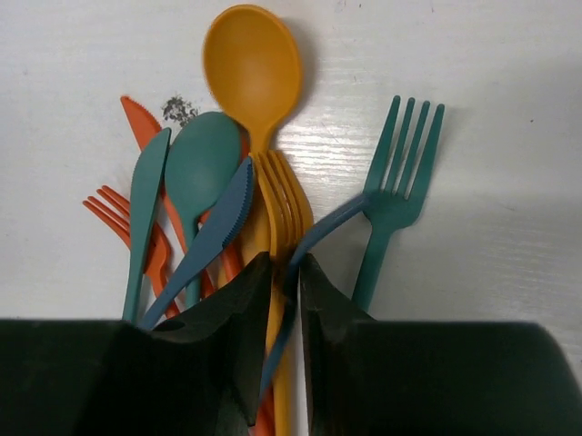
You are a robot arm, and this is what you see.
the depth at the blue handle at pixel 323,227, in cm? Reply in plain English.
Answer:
The blue handle at pixel 323,227 is at a depth of 13.6 centimetres.
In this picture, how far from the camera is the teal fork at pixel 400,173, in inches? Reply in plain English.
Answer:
In this image, the depth of the teal fork at pixel 400,173 is roughly 5.3 inches.
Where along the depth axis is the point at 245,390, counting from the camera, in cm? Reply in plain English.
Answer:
The point at 245,390 appears at a camera distance of 7.8 centimetres.
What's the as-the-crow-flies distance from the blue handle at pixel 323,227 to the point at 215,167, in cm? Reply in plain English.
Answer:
The blue handle at pixel 323,227 and the point at 215,167 are 5.1 centimetres apart.
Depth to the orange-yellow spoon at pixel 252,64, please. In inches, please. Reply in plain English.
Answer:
The depth of the orange-yellow spoon at pixel 252,64 is 5.4 inches.
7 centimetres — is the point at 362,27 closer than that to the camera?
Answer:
No.
